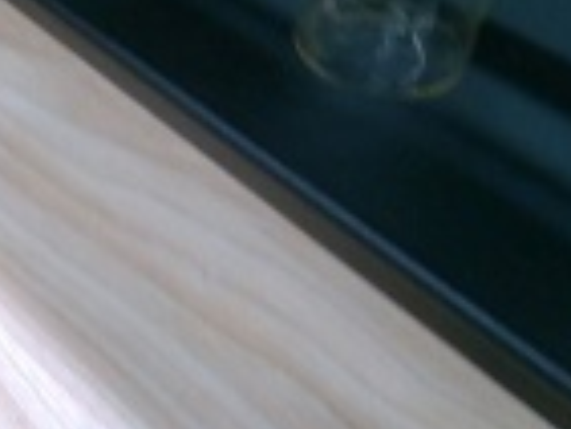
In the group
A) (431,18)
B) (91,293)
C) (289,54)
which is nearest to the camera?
(91,293)

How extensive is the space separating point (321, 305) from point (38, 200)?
10.2 centimetres

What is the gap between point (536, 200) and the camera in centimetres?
29.3

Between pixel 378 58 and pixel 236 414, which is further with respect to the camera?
pixel 378 58

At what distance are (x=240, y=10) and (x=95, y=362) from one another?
16.0 cm

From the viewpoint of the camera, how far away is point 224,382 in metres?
0.256

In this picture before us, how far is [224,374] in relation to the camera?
0.258 meters

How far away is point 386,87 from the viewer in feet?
1.040

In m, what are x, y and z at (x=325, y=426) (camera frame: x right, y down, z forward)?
(0.010, 0.060, 0.251)

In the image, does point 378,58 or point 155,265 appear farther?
point 378,58

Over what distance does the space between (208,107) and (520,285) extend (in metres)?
0.117

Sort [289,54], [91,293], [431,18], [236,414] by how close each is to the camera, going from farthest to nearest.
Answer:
[289,54]
[431,18]
[91,293]
[236,414]

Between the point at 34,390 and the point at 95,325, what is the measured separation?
2.8 centimetres

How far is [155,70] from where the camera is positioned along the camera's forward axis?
31.0 centimetres

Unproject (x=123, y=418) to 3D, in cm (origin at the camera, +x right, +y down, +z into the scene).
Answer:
(-4.6, 5.8, 24.5)

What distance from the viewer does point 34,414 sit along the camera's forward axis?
242 mm

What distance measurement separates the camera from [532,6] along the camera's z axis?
0.367m

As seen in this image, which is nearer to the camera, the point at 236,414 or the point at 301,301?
the point at 236,414

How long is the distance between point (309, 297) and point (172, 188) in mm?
63

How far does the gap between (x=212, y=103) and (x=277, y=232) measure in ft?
0.171

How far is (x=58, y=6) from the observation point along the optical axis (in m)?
0.330

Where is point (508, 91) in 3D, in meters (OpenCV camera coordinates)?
(0.078, -0.044, 0.330)

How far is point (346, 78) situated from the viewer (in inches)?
12.55
